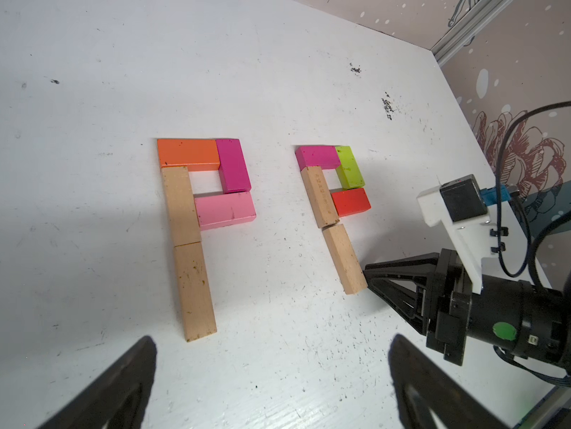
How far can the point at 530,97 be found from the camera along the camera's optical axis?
21.82 inches

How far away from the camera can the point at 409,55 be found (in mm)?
606

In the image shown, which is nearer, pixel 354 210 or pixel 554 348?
pixel 554 348

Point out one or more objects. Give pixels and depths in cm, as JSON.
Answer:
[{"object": "light pink block", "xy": [225, 209], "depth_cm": 24.2}, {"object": "lime green block", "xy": [349, 168], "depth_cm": 34.6}, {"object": "magenta block", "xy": [232, 164], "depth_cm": 26.2}, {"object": "red block", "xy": [351, 200], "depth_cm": 32.8}, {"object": "orange block", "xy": [187, 152], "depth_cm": 24.3}]

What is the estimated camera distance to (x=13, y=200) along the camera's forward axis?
178mm

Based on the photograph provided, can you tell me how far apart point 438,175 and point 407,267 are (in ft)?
0.937

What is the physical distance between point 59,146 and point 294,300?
263mm

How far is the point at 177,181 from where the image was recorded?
229 millimetres

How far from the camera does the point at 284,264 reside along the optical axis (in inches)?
10.54

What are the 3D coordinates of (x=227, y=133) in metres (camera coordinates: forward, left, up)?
(0.291, 0.072, 0.093)

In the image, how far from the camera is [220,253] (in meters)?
0.240

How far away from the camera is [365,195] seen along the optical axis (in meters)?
0.343

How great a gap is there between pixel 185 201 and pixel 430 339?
0.262m

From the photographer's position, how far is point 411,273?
0.254 m

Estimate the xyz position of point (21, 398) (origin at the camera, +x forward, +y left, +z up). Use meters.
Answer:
(0.148, 0.173, -0.113)

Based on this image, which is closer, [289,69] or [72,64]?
[72,64]

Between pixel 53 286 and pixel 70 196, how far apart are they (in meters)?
0.070

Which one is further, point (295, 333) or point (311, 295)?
point (311, 295)
